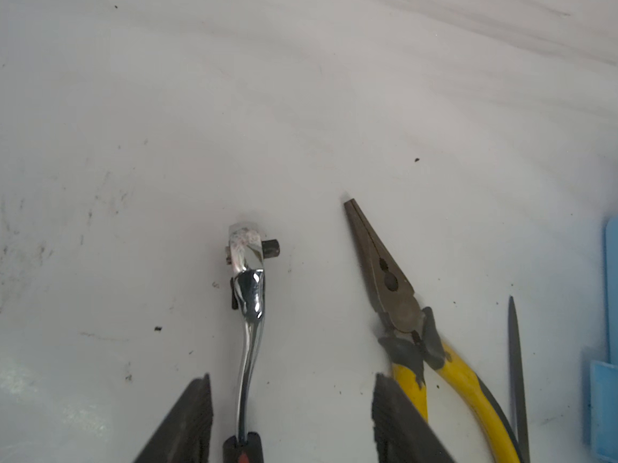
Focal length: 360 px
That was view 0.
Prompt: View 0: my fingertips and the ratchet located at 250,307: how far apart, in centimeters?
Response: Roughly 6.1 centimeters.

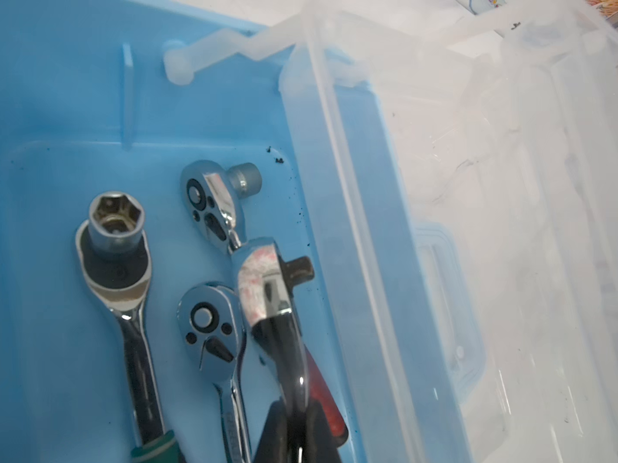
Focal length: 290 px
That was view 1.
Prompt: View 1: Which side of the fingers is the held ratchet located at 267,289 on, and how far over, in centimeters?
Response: Should be 0.7 centimeters to the left.

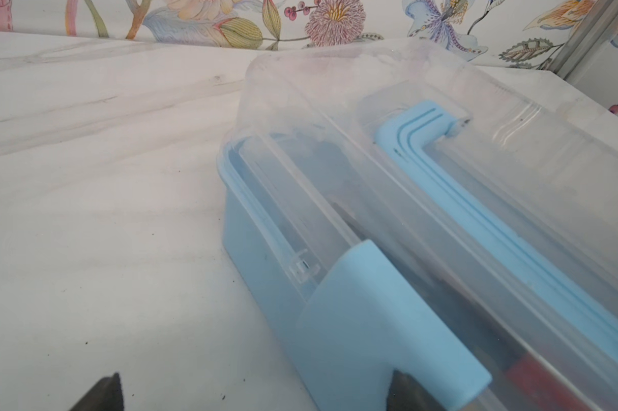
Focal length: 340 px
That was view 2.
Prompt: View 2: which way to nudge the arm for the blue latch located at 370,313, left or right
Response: Right!

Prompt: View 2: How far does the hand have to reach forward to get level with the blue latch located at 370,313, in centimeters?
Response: 1.7 centimeters.

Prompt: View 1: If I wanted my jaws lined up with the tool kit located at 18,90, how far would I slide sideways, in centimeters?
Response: Close to 8.8 centimeters to the left.

